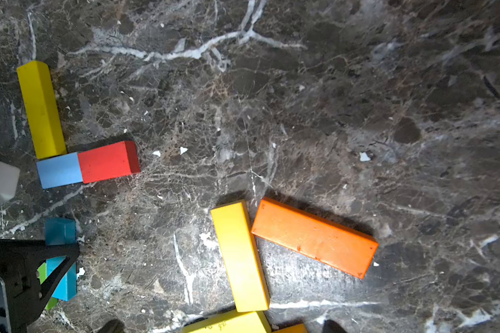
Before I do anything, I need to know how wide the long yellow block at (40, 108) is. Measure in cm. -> 3.3 centimeters
